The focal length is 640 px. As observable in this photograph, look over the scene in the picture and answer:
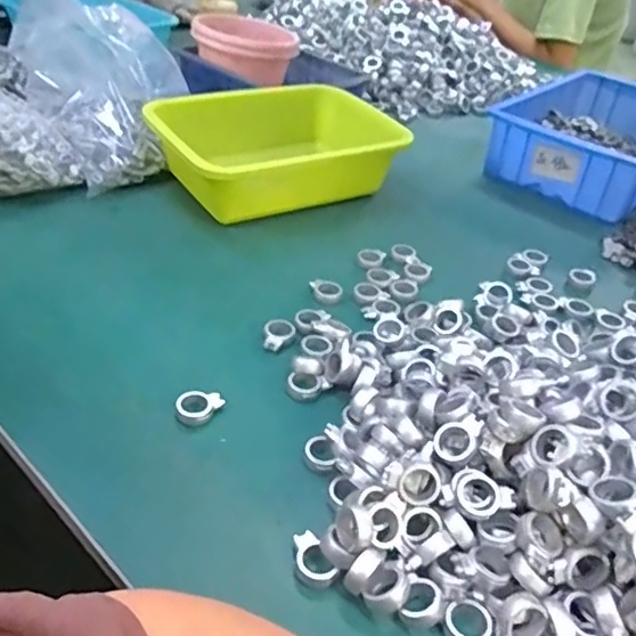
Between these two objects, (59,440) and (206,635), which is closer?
(206,635)

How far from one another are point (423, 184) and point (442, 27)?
38.9 centimetres

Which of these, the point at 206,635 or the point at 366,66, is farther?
the point at 366,66

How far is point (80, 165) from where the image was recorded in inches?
27.68

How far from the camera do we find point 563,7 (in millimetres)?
1260

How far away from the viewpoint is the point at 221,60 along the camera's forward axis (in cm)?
89.1

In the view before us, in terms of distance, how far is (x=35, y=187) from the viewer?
66.9 cm

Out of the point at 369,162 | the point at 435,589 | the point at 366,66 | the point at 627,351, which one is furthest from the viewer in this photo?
the point at 366,66

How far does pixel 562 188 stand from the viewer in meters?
0.773

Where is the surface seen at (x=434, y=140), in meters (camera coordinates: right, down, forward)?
(0.168, -0.254, 0.929)

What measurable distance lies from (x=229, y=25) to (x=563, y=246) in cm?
55.7

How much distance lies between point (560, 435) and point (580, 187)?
47.0 cm

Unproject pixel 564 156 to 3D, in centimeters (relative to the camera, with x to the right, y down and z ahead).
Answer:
(28.8, -18.8, 75.6)

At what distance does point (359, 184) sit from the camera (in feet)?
2.396

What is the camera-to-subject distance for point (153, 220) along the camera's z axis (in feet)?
2.157

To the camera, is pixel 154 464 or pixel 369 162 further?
pixel 369 162

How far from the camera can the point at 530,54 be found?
1.330 meters

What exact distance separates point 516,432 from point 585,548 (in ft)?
0.241

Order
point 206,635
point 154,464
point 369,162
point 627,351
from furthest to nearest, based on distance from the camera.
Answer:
point 369,162, point 627,351, point 154,464, point 206,635

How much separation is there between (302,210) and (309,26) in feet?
1.693

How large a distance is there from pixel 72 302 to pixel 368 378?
27.3cm

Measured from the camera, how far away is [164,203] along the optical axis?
27.18 inches

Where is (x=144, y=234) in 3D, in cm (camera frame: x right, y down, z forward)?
(-17.3, -8.3, 63.7)
